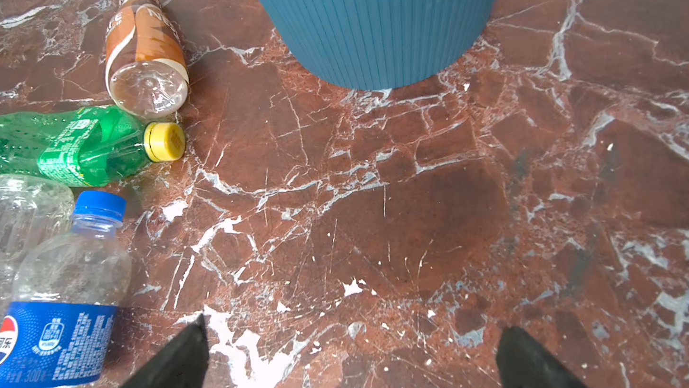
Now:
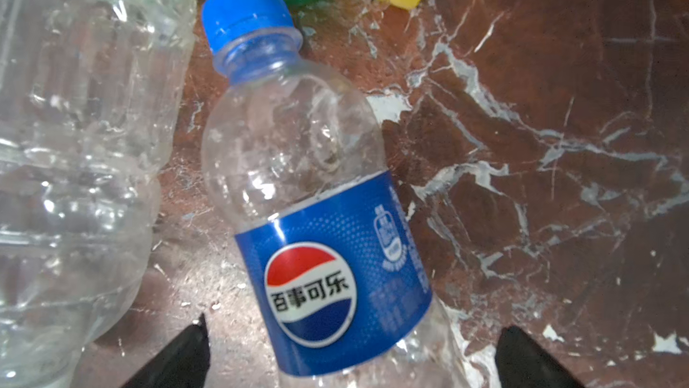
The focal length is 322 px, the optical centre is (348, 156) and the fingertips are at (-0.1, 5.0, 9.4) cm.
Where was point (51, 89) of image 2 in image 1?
out of view
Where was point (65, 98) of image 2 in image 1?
out of view
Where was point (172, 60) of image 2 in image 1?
[43, 222]
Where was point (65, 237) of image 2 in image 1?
out of view
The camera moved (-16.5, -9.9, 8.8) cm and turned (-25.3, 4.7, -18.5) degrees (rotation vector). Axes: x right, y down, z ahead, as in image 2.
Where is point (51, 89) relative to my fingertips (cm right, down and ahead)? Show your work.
Match in image 1: out of view, so can't triangulate
Depth by eye ≈ 9.0 cm
Right of the camera = (x - centre x) · depth / focal length = (51 - 348) · 9.0 / 322 = -8.3 cm
Down from the camera = (y - centre y) · depth / focal length = (89 - 156) · 9.0 / 322 = -1.9 cm
Offset = (right, down, depth) - fingertips = (-8.3, -1.9, 9.0) - (-0.1, 5.0, 9.4) = (-8.2, -6.9, -0.4) cm
Is that point where the fingertips would close? no
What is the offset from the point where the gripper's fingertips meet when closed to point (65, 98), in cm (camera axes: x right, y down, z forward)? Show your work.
Match in image 1: out of view, so can't triangulate
Depth by eye ≈ 9.2 cm
Right of the camera = (x - centre x) · depth / focal length = (65 - 348) · 9.2 / 322 = -8.1 cm
Down from the camera = (y - centre y) · depth / focal length = (98 - 156) · 9.2 / 322 = -1.7 cm
Offset = (right, down, depth) - fingertips = (-8.1, -1.7, 9.2) - (-0.1, 5.0, 9.4) = (-8.0, -6.7, -0.2) cm
Is that point where the fingertips would close? no
